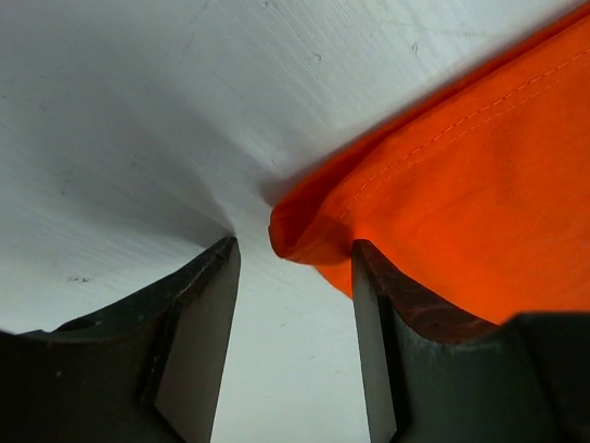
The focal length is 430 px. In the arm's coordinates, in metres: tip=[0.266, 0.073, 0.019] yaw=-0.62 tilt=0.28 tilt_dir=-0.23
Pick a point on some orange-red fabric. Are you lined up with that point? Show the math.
Orange-red fabric: pixel (510, 193)
Spot straight below the gripper: (293, 248)
Offset right in the image ≈ 0.084 m
Offset up in the image ≈ 0.007 m
Image right, in the arm's axes = (cos(yaw), sin(yaw)) = (cos(-0.62), sin(-0.62)) = (0.814, -0.581)
Image up, in the arm's axes = (-sin(yaw), cos(yaw)) = (0.581, 0.814)
Move = offset right × image right + offset up × image up = 0.084 × (0.814, -0.581) + 0.007 × (0.581, 0.814) = (0.072, -0.043) m
Goal = tip + move = (0.266, 0.073) + (0.072, -0.043) = (0.338, 0.030) m
Length of the move = √(0.072² + (-0.043)²) = 0.084 m
Lined up (within 0.02 m)? 0.084 ≥ 0.02, so no
